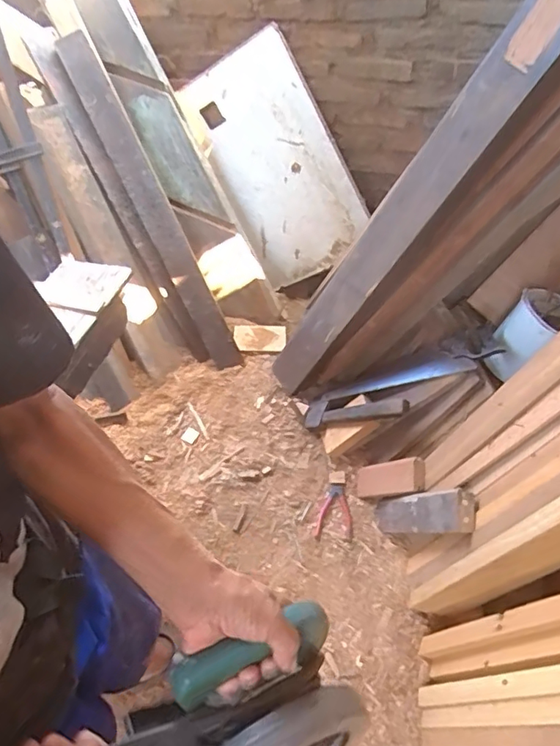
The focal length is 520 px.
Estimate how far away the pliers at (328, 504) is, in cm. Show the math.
Edges: (344, 485), (344, 535)
Actual size across the view ~ 13.0 cm
Size in pixels = 535 - 485 = 50 px
Depth = focal length * actual size / size in pixels = 520 * 13.0 / 50 = 135.2 cm
